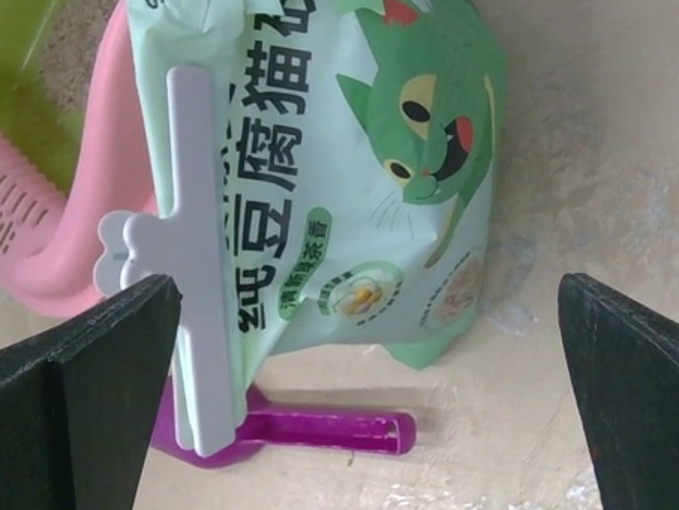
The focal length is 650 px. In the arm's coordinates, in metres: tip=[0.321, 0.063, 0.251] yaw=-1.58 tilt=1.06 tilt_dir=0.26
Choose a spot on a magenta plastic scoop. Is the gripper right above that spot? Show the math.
Magenta plastic scoop: pixel (323, 426)
Spot straight below the gripper: (549, 285)
Error right in the image ≈ -0.139 m
Error up in the image ≈ -0.088 m
Image right, in the arm's axes = (cos(yaw), sin(yaw)) = (cos(-1.58), sin(-1.58)) = (-0.009, -1.000)
Image up, in the arm's axes = (-sin(yaw), cos(yaw)) = (1.000, -0.009)
Move = error right × image right + error up × image up = -0.139 × (-0.009, -1.000) + (-0.088) × (1.000, -0.009) = (-0.087, 0.140) m
Goal = tip + move = (0.321, 0.063) + (-0.087, 0.140) = (0.234, 0.203) m
Length of the move = √((-0.087)² + 0.140²) = 0.165 m
Lined up (within 0.02 m)? 0.165 ≥ 0.02, so no
